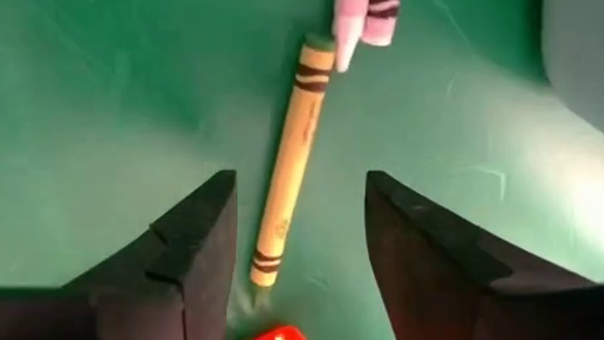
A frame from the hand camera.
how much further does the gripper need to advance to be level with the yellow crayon around 1.9 cm
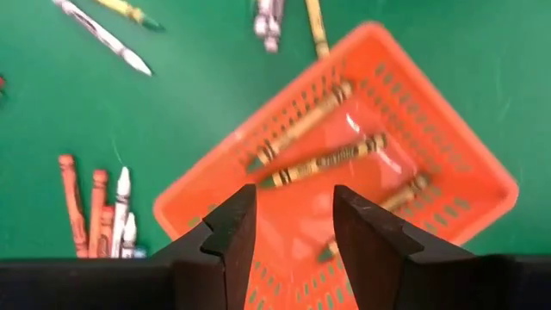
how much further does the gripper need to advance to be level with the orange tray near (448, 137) around 4.0 cm
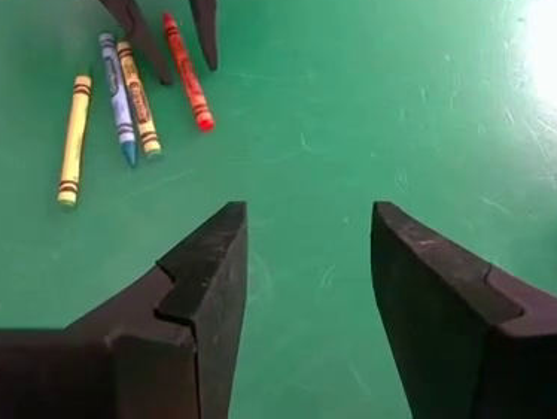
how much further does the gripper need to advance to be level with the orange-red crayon around 19.7 cm
